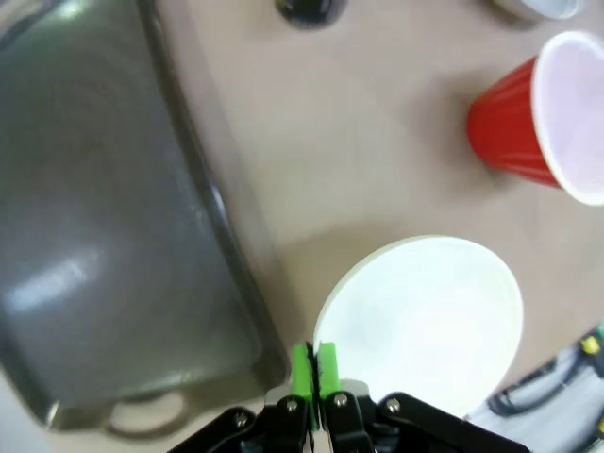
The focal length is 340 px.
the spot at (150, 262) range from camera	22.5 centimeters
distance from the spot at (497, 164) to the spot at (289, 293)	18.3 centimeters
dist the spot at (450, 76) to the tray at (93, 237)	29.1 centimeters
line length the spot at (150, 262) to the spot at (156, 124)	9.5 centimeters
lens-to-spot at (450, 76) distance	22.7 centimeters
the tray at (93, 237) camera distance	21.4 centimeters
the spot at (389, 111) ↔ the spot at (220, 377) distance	23.9 centimeters
